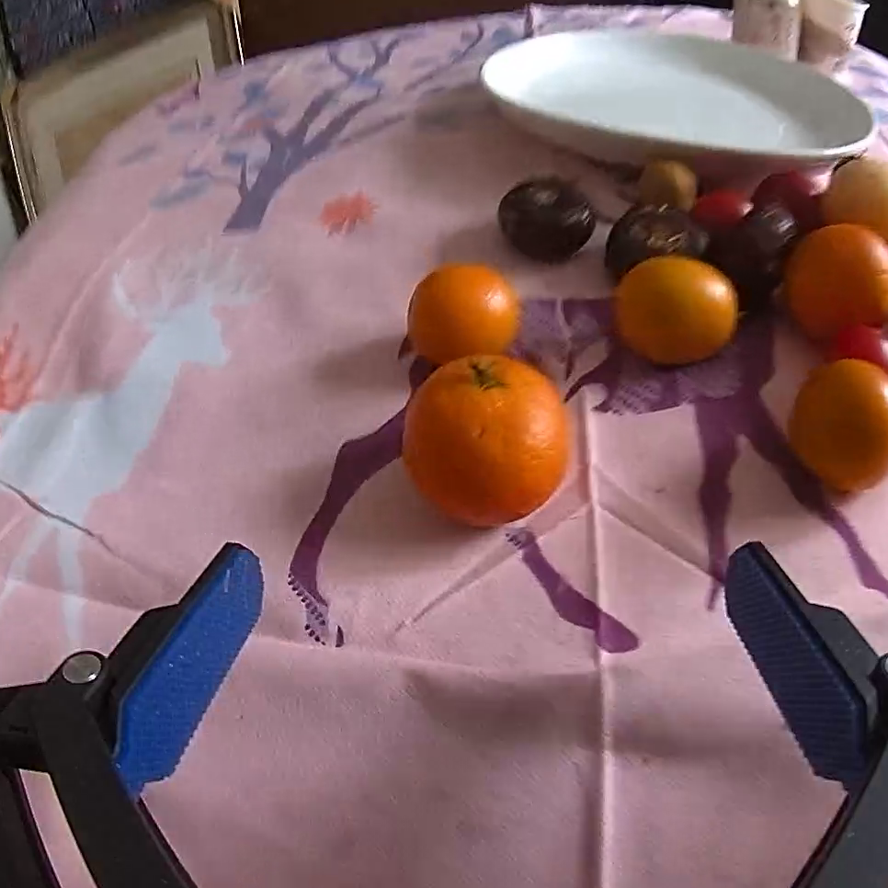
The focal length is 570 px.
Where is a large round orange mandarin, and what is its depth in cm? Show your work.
Location: (461, 307)
Opposite edges: (408, 320), (519, 301)
Span in the image = √((519 - 408)² + (320 - 301)²) = 113 px
Real span ≈ 3.7 cm
Depth = focal length · real span / span in the image = 570 · 3.7 / 113 = 18.7 cm
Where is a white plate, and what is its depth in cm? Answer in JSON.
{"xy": [609, 96], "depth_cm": 34.7}
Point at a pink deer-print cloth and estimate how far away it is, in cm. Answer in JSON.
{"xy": [518, 751], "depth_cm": 11.1}
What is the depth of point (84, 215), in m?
0.320
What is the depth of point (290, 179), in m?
0.306
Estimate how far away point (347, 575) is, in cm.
14.6
